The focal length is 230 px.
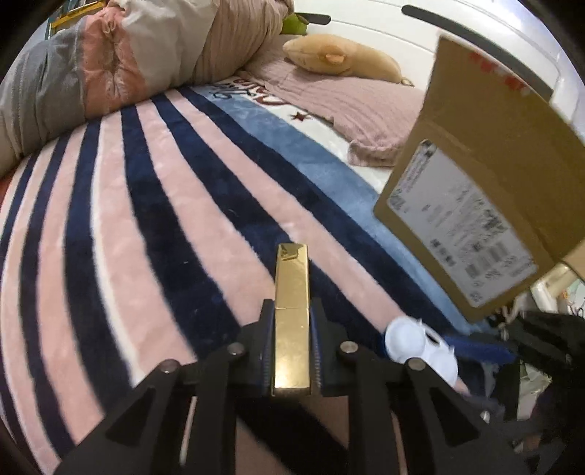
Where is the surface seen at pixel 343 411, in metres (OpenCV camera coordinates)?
(0.029, 0.091, 0.097)

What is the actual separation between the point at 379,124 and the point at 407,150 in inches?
5.31

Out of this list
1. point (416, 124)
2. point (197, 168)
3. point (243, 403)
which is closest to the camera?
point (243, 403)

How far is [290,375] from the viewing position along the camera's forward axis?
90 mm

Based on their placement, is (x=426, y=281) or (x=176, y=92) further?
(x=176, y=92)

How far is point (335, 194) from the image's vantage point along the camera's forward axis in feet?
0.691

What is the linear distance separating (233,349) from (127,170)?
0.211 meters

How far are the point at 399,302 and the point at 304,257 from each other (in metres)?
0.085

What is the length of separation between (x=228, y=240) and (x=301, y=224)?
59 millimetres

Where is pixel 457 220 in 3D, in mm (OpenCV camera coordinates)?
(126, -20, 135)

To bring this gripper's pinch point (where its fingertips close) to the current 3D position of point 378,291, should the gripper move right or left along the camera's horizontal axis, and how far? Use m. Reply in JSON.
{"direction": "right", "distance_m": 0.065}

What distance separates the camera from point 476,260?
0.427ft

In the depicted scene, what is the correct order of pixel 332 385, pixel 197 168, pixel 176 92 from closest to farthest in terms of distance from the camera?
pixel 332 385 < pixel 197 168 < pixel 176 92

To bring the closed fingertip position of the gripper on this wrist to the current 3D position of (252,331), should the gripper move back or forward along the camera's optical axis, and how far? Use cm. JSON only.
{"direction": "back", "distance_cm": 3.5}

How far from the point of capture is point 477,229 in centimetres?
12.1

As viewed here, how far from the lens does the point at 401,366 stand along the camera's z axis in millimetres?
72

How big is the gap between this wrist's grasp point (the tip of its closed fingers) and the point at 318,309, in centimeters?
2.6

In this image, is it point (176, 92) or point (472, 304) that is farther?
point (176, 92)

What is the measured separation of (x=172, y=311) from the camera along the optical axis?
0.113 meters

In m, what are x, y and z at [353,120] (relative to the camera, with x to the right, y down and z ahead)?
(0.086, -0.175, 0.267)

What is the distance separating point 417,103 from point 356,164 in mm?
182

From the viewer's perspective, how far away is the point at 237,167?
0.206 m

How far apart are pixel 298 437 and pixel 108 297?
0.138m

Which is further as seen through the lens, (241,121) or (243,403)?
(241,121)

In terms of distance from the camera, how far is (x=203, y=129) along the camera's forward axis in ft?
0.809

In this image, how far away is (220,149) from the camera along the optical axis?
0.727ft

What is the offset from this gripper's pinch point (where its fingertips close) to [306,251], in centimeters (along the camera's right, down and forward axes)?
(0.9, -3.2, 0.6)
